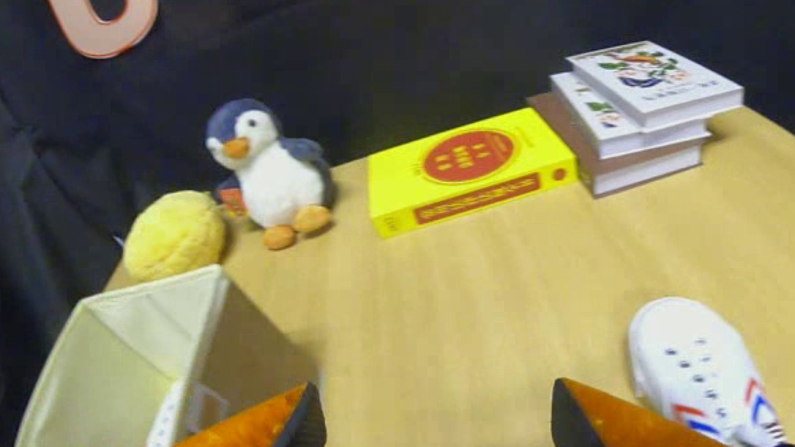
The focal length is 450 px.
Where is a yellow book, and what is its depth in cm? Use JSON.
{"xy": [499, 159], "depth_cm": 57.8}
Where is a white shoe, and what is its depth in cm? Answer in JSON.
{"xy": [698, 384], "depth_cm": 23.7}
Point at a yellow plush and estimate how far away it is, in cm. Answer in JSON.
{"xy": [176, 234], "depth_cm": 55.2}
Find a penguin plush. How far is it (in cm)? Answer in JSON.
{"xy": [280, 168], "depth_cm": 58.0}
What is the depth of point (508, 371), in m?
0.349
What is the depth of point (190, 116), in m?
0.816
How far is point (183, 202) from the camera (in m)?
0.584
